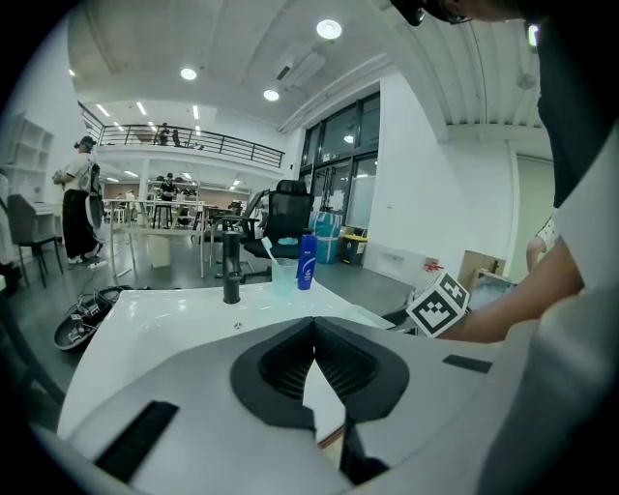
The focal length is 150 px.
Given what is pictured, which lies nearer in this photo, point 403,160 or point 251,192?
point 403,160

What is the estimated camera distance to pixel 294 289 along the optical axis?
1.485 ft

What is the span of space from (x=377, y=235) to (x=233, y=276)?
2.707 meters

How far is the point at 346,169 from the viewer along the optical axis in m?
3.537

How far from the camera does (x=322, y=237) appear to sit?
96.20 inches

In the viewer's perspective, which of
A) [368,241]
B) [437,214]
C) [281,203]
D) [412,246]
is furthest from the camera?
[368,241]

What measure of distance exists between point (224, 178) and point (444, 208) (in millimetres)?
6847

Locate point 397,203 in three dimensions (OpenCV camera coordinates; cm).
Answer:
(149.9, -74.8, 226.7)

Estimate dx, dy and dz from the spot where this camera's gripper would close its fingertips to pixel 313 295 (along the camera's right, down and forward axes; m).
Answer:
(0.002, 0.097, 0.327)

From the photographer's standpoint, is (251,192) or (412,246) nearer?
(412,246)

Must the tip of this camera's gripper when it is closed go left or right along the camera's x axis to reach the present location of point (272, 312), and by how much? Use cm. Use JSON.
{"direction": "left", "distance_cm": 10.1}

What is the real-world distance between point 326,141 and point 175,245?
5074 millimetres

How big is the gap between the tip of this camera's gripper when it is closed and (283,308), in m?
0.276

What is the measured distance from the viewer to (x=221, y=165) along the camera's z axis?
416.4cm

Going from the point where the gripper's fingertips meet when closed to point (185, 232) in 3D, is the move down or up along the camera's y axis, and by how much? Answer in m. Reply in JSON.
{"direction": "up", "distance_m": 0.204}

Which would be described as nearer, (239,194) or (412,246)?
(412,246)

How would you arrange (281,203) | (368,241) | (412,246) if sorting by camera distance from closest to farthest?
(281,203) → (412,246) → (368,241)

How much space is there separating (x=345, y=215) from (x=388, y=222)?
1315 mm

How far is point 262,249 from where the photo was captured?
3.716ft

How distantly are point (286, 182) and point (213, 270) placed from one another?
52.01 inches

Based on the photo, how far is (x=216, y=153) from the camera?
152.47 inches

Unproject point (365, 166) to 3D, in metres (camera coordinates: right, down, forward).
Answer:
(1.323, -1.939, 3.167)

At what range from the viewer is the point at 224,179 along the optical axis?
523.7cm

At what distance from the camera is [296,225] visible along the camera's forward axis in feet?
4.957

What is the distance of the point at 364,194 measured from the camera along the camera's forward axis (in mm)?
3174

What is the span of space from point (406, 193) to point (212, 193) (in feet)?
22.006

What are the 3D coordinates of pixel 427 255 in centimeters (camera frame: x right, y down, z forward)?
(178.2, 14.1, 189.0)
